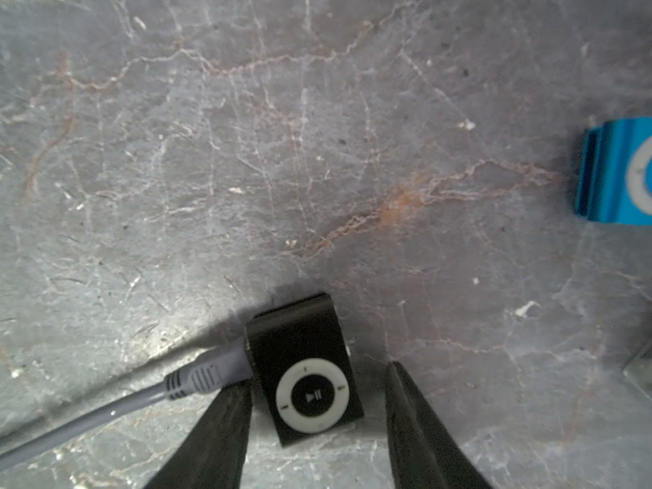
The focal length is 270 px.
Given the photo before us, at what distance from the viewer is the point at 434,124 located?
0.09 metres

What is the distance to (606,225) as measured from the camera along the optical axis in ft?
0.31

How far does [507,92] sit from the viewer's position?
0.289 ft

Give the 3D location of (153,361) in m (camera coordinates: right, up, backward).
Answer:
(-0.062, -0.039, -0.097)

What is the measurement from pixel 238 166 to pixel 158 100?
0.03m

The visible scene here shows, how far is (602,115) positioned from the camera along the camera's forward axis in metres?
0.09

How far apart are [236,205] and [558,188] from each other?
107mm

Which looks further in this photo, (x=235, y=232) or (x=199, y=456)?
(x=235, y=232)

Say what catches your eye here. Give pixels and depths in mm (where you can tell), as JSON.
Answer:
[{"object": "worktop", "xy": [225, 169], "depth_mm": 88}, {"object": "grey cable", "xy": [111, 412]}]

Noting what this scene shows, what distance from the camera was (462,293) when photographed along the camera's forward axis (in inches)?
3.82

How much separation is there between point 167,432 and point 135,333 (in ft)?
0.12

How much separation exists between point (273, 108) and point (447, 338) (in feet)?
0.31

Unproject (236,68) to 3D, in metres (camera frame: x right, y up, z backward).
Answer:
(-0.028, 0.052, -0.084)

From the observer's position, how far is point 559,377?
0.337ft

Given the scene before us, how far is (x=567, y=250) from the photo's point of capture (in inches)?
3.78

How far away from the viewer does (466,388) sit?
102mm

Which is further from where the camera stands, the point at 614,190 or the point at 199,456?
the point at 614,190
